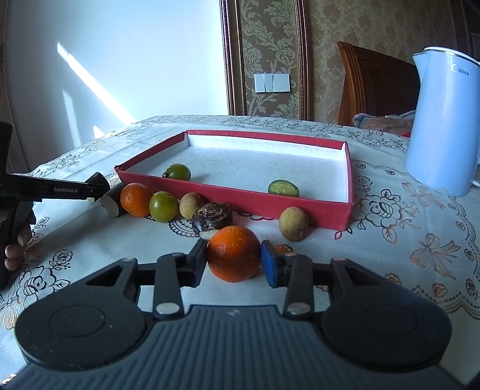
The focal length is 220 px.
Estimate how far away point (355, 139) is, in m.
0.452
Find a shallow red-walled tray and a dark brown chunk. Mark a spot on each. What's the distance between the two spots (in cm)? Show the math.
Shallow red-walled tray: at (240, 196), depth ≈ 22.9 cm
Dark brown chunk: at (213, 216), depth ≈ 20.9 cm
Gap in the image plane ≈ 3.1 cm
Depth gap = 22.9 - 20.9 = 2.0 cm
Straight-line distance = √(gap in the image plane² + depth gap²) = √(3.1² + 2.0²) = 3.7 cm
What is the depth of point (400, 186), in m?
0.261
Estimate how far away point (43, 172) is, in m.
0.446
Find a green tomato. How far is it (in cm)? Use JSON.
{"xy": [178, 172], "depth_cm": 29.0}
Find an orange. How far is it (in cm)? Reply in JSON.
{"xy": [233, 257], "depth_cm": 12.9}
